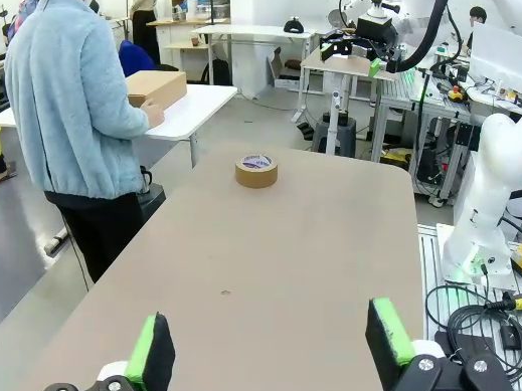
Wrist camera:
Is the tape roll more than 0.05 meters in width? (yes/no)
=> yes
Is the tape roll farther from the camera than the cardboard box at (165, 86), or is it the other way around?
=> cardboard box
